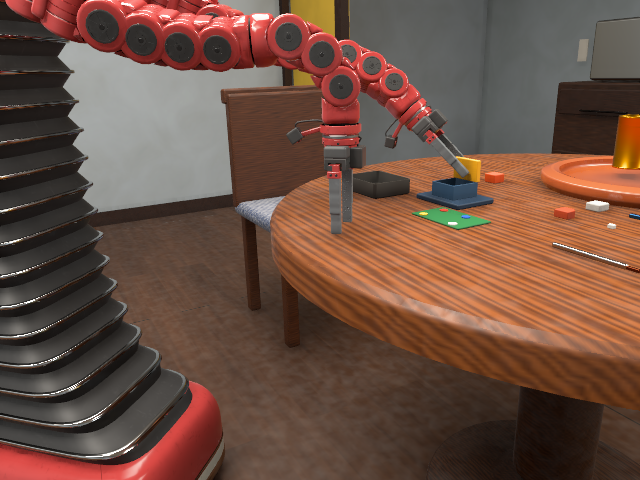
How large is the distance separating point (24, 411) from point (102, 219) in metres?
2.921

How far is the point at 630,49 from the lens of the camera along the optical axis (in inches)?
125.92

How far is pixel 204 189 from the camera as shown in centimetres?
420.9

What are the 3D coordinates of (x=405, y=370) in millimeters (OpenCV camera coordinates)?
(309, 471, 1916)

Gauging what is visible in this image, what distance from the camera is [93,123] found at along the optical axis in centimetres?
370.4

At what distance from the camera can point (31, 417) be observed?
1.154m

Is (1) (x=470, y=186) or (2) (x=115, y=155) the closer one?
(1) (x=470, y=186)

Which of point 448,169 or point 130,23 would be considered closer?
point 130,23

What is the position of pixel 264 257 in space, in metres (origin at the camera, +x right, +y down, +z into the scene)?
(-0.327, 0.103, 3.126)

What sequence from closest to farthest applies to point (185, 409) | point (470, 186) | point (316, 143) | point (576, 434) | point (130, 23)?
point (130, 23)
point (470, 186)
point (576, 434)
point (185, 409)
point (316, 143)

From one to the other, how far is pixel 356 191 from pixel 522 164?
1.919 ft

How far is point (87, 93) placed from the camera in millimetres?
3638

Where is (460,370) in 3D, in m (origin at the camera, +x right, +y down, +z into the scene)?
(0.505, 0.469, 1.906)

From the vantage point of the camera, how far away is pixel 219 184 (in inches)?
167.66

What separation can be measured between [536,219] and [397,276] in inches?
15.38

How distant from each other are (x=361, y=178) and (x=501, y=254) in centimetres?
53.3

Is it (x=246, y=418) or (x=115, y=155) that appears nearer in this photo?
(x=246, y=418)

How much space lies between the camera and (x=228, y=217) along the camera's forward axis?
158.06 inches

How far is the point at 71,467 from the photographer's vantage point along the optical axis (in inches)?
45.13

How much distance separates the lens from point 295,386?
1.839 m

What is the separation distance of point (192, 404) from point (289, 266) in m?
0.678

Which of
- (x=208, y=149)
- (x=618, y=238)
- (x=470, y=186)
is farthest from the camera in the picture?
(x=208, y=149)

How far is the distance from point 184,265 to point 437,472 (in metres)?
2.020
